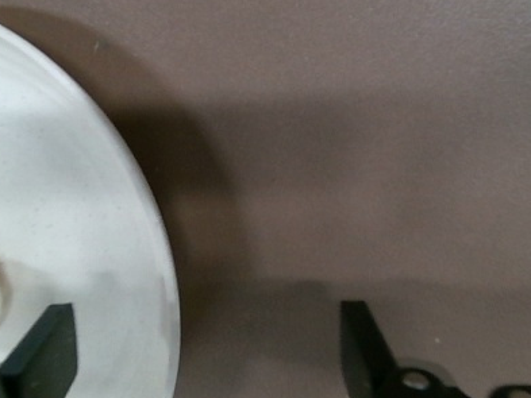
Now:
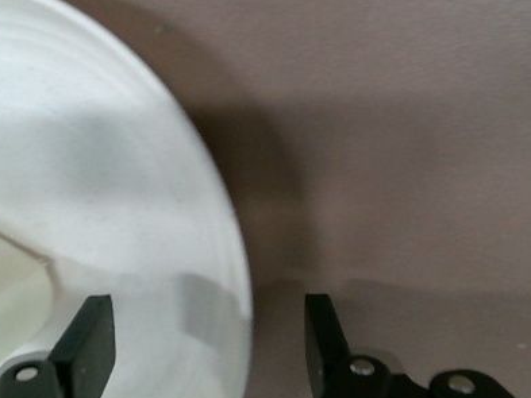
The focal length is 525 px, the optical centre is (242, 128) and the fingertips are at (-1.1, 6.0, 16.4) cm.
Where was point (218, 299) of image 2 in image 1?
[154, 299]
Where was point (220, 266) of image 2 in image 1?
[155, 267]
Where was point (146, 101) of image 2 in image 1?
[83, 113]
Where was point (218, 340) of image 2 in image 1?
[154, 339]
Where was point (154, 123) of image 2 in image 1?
[91, 134]
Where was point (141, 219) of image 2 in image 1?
[83, 224]
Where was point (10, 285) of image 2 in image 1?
out of view
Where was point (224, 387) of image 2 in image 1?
[161, 383]
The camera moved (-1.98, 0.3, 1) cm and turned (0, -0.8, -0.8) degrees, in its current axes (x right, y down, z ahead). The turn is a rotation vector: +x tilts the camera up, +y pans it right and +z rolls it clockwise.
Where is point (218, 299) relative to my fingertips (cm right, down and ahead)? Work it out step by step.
Same point in image 1: (154, 299)
Lens distortion: small
With the camera's turn undone = (154, 299) rotated by (0, 0.8, 0.8) degrees = (159, 297)
Shift in x = 159 - 218 = -59 px
Pixels from centre = 159 - 242 = -83 px
Depth = (focal length × move right - pixels from centre × move ahead) / shift = (525 × (-1.98) - (-83) × 1) / (-59) = (-1039.5 - (-83)) / (-59) = -956.5 / (-59) = 16.2 cm
Right of the camera = (x - centre x) × depth / focal length = (218 - 242) × 16.2 / 525 = -0.7 cm
Down from the camera = (y - centre y) × depth / focal length = (299 - 128) × 16.2 / 525 = 5.3 cm
Offset = (right, down, depth) - fingertips = (-0.7, 5.3, 16.2) - (-1.1, 6.0, 16.4) = (0.4, -0.7, -0.2) cm
Between the fingers? yes
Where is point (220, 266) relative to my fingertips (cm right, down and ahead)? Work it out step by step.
Same point in image 1: (155, 267)
Lens distortion: small
With the camera's turn undone = (155, 267) rotated by (0, 0.8, 0.8) degrees = (161, 266)
Shift in x = 161 - 220 = -59 px
Pixels from centre = 161 - 242 = -81 px
Depth = (focal length × move right - pixels from centre × move ahead) / shift = (525 × (-1.98) - (-81) × 1) / (-59) = (-1039.5 - (-81)) / (-59) = -958.5 / (-59) = 16.2 cm
Right of the camera = (x - centre x) × depth / focal length = (220 - 242) × 16.2 / 525 = -0.7 cm
Down from the camera = (y - centre y) × depth / focal length = (266 - 128) × 16.2 / 525 = 4.3 cm
Offset = (right, down, depth) - fingertips = (-0.7, 4.3, 16.2) - (-1.1, 6.0, 16.4) = (0.4, -1.7, -0.2) cm
Between the fingers? maybe
